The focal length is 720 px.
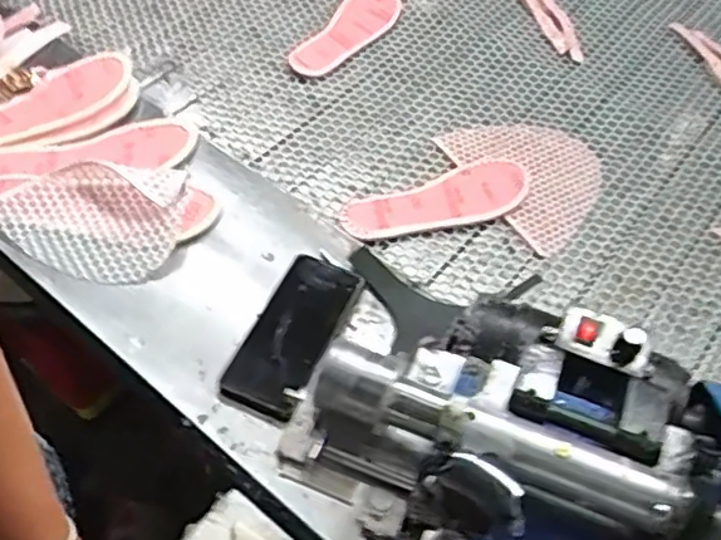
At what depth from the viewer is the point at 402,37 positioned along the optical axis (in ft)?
3.355

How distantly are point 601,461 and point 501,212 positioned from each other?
0.476 metres

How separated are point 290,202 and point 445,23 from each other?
0.433m

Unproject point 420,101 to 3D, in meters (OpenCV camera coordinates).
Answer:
(0.078, -0.221, 0.941)

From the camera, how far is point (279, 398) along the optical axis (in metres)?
0.635

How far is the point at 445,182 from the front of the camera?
848 mm

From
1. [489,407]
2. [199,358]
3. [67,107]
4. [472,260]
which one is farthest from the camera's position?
[67,107]

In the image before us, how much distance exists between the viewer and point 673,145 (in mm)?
913

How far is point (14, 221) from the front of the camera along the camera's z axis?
0.748m

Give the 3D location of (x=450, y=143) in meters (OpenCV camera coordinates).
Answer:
(0.112, -0.157, 0.895)

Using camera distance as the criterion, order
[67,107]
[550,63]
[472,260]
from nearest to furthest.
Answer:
[472,260] → [67,107] → [550,63]

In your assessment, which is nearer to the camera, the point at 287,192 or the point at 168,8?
the point at 287,192

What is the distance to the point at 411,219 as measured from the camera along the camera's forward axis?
81.0 cm

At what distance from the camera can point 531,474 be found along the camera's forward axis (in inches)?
15.15

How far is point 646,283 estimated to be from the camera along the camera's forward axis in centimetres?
77.6

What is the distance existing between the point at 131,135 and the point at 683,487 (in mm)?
689

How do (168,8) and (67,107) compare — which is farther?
(168,8)

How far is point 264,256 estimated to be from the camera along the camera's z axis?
29.34 inches

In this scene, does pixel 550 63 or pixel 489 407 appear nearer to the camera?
pixel 489 407

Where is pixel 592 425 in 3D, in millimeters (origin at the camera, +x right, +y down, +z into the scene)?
(132, 88, 410)

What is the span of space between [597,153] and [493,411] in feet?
1.961

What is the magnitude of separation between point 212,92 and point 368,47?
22.3 centimetres

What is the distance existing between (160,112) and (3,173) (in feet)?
0.639
